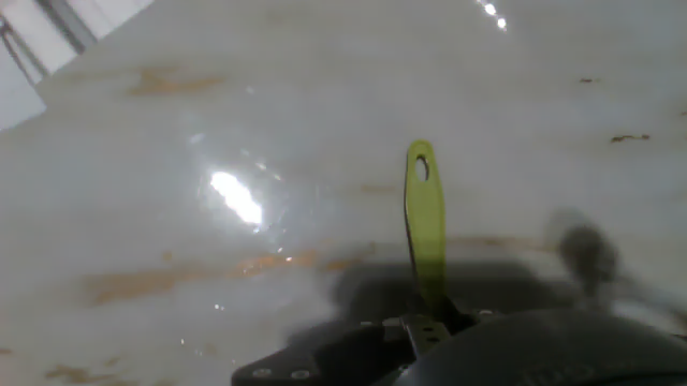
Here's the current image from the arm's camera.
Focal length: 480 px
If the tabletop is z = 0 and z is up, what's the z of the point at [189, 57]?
0.0 cm
